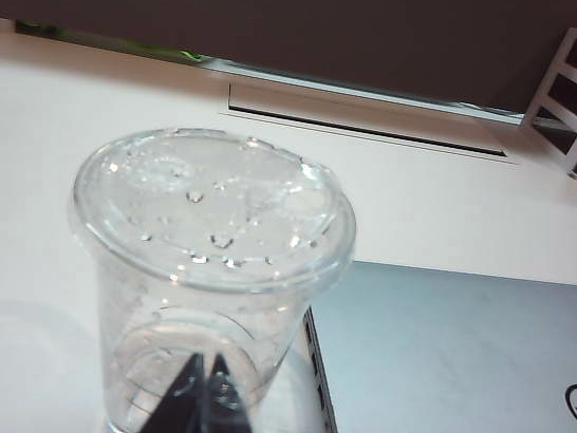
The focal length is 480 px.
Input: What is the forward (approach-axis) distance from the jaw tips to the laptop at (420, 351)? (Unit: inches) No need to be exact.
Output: Approx. 5 in.
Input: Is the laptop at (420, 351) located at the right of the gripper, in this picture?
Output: Yes.
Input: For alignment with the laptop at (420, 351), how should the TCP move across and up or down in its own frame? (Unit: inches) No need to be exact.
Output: Right 4 in and down 6 in.
